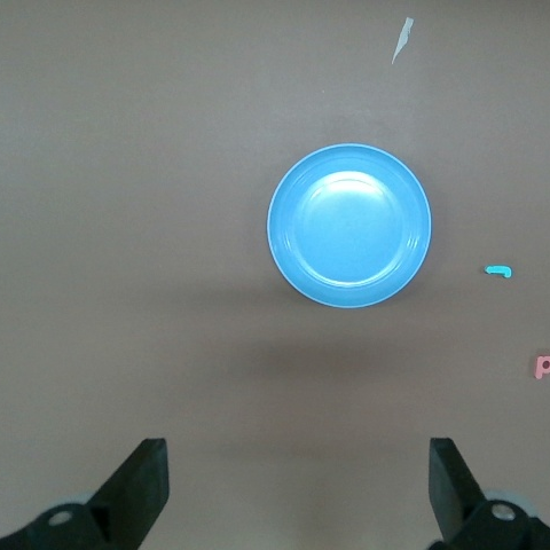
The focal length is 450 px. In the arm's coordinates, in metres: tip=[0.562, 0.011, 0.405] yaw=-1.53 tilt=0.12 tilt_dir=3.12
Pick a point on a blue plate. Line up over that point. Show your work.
Blue plate: pixel (348, 212)
Where the gripper would land: (321, 263)
Error right in the picture ≈ 0.035 m
Error up in the picture ≈ 0.062 m
Picture right, in the arm's axes = (cos(yaw), sin(yaw)) = (cos(-1.53), sin(-1.53)) = (0.041, -0.999)
Picture up, in the arm's axes = (-sin(yaw), cos(yaw)) = (0.999, 0.041)
Move = error right · picture right + error up · picture up = 0.035 · (0.041, -0.999) + 0.062 · (0.999, 0.041) = (0.063, -0.032) m
Target = tip + move = (0.562, 0.011) + (0.063, -0.032) = (0.625, -0.021) m
Distance to move = √(0.063² + (-0.032)²) = 0.071 m
Lined up before the move (within 0.02 m)? 0.071 ≥ 0.02, so no
